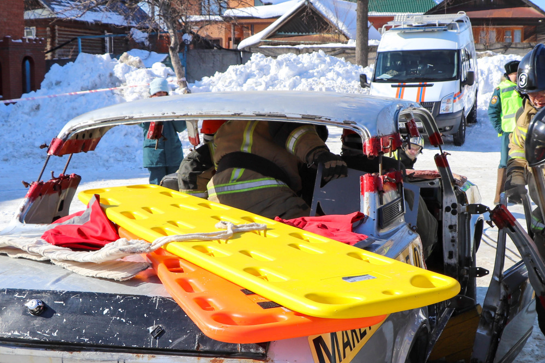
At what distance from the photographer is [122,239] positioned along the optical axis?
2.64m

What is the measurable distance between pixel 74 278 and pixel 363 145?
1324mm

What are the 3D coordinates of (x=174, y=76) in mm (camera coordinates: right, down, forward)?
(-2877, -3079, 21039)

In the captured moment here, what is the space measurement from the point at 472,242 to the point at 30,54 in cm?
2356

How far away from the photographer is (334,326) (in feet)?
6.76

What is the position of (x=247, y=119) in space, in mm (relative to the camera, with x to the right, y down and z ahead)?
(-113, -280, 3203)

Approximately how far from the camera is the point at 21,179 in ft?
41.0

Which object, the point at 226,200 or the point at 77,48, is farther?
the point at 77,48

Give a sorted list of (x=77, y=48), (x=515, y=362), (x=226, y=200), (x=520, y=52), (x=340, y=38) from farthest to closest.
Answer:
1. (x=340, y=38)
2. (x=77, y=48)
3. (x=520, y=52)
4. (x=515, y=362)
5. (x=226, y=200)

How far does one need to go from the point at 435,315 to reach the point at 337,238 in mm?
1090

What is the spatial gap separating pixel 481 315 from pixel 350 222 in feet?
4.19

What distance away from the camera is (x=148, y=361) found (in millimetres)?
2204

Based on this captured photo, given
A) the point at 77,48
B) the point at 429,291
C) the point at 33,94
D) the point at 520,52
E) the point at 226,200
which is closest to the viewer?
the point at 429,291

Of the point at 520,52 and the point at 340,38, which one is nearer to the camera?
the point at 520,52

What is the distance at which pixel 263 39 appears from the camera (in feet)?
136

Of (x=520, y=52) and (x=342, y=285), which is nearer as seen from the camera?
(x=342, y=285)

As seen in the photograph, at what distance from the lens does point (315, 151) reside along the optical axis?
11.8 feet

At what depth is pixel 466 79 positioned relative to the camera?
15927mm

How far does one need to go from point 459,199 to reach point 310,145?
1.02 m

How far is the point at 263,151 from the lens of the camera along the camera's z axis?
3.76 m

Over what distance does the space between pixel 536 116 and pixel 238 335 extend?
172 cm

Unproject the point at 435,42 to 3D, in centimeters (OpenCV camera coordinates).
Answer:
(380, -323, 1640)

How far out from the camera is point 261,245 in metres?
2.64
